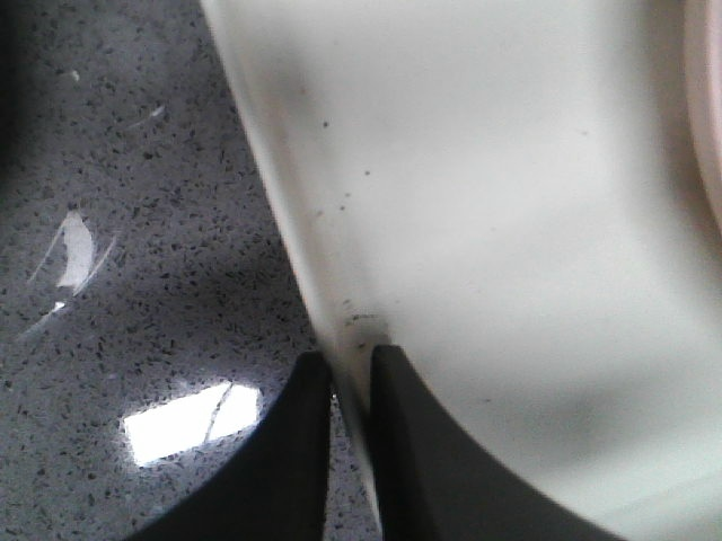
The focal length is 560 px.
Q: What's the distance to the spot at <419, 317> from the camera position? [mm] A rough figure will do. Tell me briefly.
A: 135 mm from the camera.
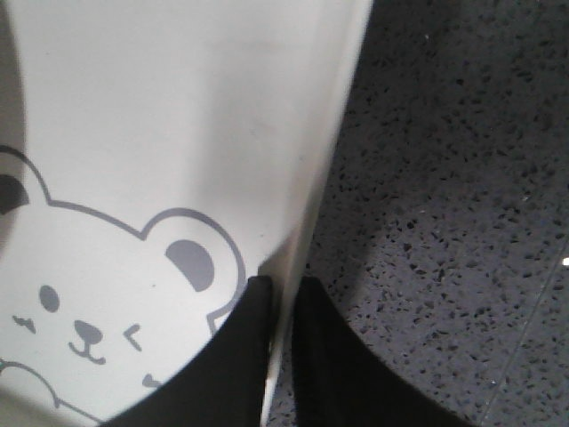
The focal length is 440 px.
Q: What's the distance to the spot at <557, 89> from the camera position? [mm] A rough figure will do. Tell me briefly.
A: 144 mm from the camera.
